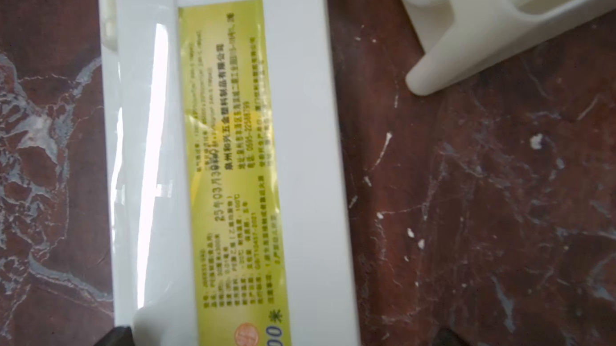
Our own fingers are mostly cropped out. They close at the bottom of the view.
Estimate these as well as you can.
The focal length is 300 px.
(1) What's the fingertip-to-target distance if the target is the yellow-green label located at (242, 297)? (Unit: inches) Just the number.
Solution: 0.7
